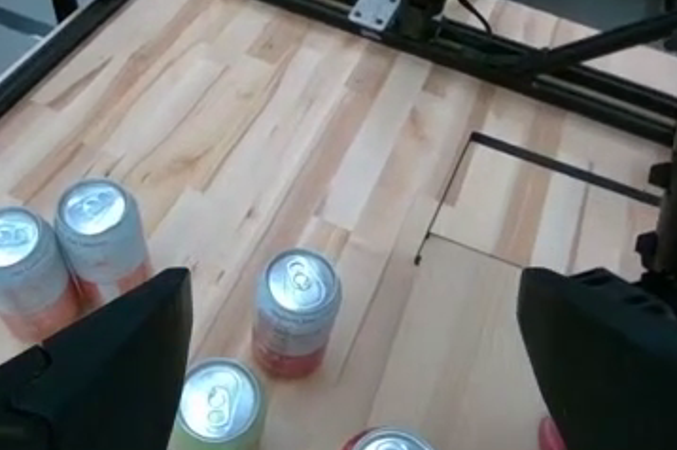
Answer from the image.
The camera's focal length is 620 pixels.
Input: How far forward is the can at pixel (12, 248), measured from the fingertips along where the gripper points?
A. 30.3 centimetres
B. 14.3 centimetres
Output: A. 30.3 centimetres
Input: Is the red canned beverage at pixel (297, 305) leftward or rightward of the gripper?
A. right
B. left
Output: B. left
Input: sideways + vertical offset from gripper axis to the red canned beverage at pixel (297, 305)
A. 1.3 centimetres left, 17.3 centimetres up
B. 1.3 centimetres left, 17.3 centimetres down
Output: B. 1.3 centimetres left, 17.3 centimetres down
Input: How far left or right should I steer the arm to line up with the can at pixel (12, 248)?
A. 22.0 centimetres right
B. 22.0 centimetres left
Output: B. 22.0 centimetres left
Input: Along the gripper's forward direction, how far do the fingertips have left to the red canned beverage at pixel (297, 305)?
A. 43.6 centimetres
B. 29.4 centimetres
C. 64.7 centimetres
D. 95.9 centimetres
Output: B. 29.4 centimetres
